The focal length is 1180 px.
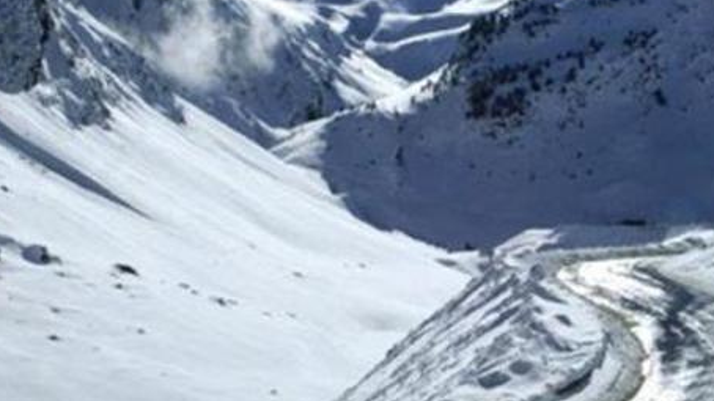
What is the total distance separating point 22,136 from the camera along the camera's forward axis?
8088 cm

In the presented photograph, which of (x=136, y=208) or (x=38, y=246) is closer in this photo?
(x=38, y=246)

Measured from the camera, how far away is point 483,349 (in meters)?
29.5

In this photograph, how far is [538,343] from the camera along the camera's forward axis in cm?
2930

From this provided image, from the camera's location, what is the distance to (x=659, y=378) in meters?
28.1

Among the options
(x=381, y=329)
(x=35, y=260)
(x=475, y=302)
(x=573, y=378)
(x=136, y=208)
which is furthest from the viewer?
(x=136, y=208)

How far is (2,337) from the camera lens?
3723 cm

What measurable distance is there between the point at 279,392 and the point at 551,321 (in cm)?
980

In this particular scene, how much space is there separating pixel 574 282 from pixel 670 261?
11.7 meters

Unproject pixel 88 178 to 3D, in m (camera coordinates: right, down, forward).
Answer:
(-17.25, -1.46, 77.62)

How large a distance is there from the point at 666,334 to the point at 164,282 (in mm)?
26081

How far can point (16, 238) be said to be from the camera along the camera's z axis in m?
51.5

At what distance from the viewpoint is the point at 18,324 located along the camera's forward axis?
129ft

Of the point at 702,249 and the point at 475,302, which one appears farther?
the point at 702,249

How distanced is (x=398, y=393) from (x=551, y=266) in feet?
126

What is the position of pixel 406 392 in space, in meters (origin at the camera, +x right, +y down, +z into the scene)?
(1.26, 4.80, 29.76)

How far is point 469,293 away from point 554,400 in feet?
72.3

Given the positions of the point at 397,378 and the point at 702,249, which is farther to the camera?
the point at 702,249

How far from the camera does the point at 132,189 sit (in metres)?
80.2

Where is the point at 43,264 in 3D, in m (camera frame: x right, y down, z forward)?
(-12.76, 2.61, 49.42)

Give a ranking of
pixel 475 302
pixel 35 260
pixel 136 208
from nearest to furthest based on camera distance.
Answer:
1. pixel 475 302
2. pixel 35 260
3. pixel 136 208

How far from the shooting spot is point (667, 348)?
111ft

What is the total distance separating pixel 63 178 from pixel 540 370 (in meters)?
54.9
